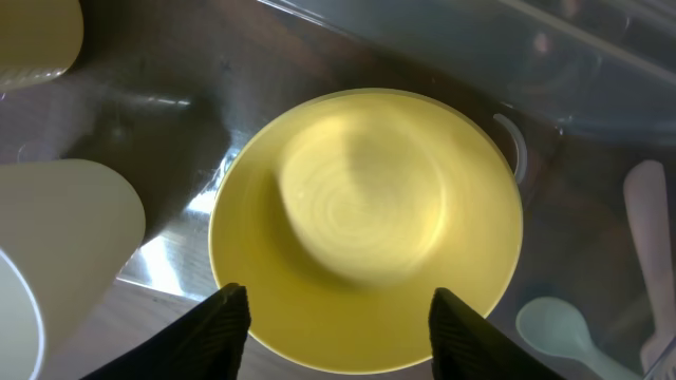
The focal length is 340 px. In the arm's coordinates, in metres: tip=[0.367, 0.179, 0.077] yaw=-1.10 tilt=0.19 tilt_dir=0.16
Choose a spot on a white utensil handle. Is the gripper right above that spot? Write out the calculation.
White utensil handle: at (644, 183)
Spot straight below the gripper: (325, 216)
Offset right in the picture ≈ 0.169 m
Offset up in the picture ≈ 0.017 m
Picture right, in the arm's axes = (cos(yaw), sin(yaw)) = (cos(-1.10), sin(-1.10)) = (0.454, -0.891)
Picture up, in the arm's axes = (-sin(yaw), cos(yaw)) = (0.891, 0.454)
Move = offset right × picture right + offset up × picture up = 0.169 × (0.454, -0.891) + 0.017 × (0.891, 0.454) = (0.092, -0.143) m
New position = tip + move = (0.367, 0.179) + (0.092, -0.143) = (0.459, 0.036) m
Length of the move = √(0.092² + (-0.143)²) = 0.170 m
Lined up (within 0.02 m)? 0.170 ≥ 0.02, so no
